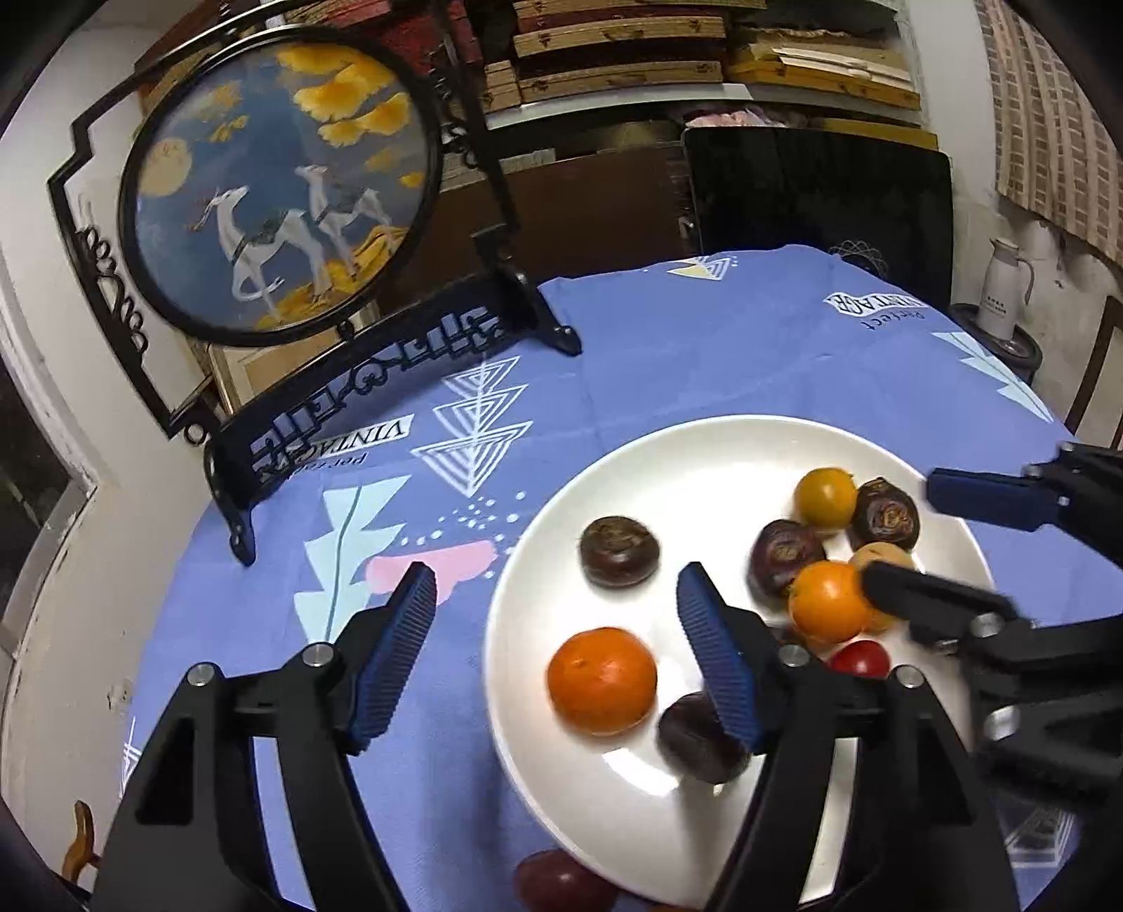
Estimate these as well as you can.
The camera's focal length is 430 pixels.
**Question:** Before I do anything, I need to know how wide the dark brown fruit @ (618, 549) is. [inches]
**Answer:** Looks like 1.6 inches.

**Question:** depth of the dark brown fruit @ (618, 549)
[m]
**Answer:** The depth is 0.205 meters.

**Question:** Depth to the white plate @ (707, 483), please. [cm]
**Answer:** It's about 24.4 centimeters away.

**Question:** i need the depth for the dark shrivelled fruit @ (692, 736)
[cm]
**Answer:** About 12.6 centimeters from the camera.

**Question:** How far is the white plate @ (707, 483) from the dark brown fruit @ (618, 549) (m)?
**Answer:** Looks like 0.077 meters.

